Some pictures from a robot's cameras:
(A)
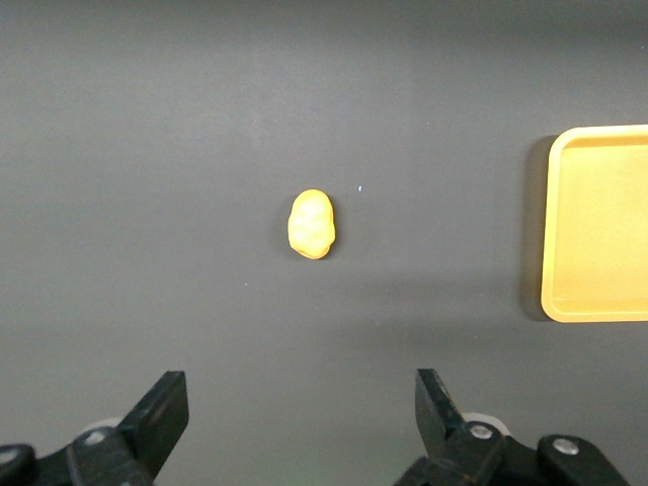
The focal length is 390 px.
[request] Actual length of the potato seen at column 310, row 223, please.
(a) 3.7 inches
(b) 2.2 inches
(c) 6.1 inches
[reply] (a) 3.7 inches
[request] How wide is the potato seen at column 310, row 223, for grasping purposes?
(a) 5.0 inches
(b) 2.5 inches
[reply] (b) 2.5 inches
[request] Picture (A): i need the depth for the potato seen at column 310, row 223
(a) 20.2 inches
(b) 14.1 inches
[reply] (a) 20.2 inches
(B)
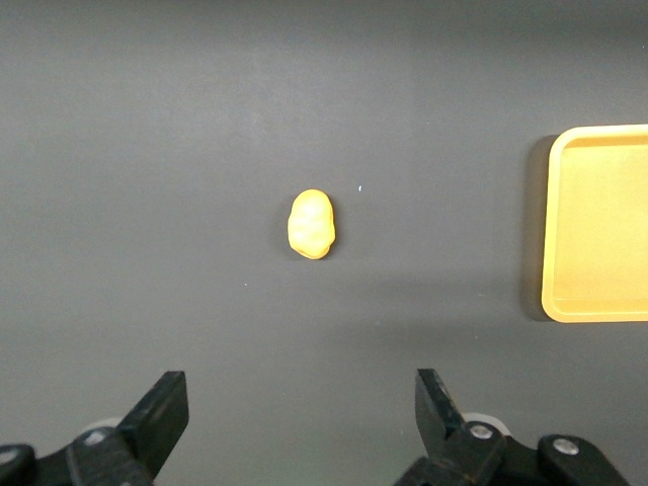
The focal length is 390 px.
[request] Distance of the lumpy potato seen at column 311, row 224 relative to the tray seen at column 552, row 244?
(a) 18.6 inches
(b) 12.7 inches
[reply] (b) 12.7 inches
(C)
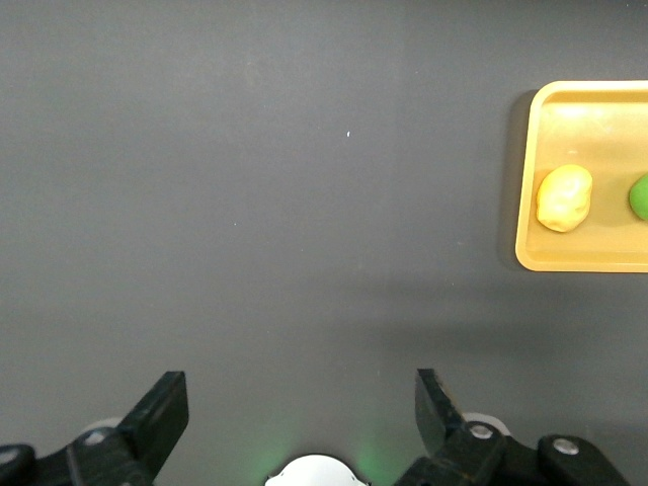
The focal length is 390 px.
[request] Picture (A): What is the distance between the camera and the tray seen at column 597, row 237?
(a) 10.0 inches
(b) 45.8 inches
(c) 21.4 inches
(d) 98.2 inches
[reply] (c) 21.4 inches
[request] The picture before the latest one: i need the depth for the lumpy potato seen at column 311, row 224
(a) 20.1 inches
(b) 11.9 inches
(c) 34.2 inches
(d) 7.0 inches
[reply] (a) 20.1 inches
